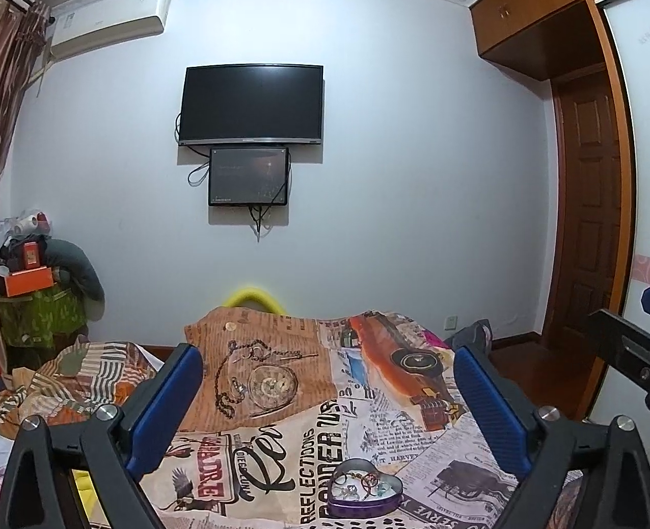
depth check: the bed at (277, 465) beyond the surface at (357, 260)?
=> No.
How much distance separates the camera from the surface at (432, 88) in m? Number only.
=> 1.59
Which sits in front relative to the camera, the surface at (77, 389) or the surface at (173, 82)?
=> surface at (77, 389)
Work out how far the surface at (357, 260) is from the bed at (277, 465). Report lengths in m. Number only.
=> 1.35
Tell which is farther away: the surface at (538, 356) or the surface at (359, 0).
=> surface at (538, 356)
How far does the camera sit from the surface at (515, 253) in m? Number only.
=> 1.89
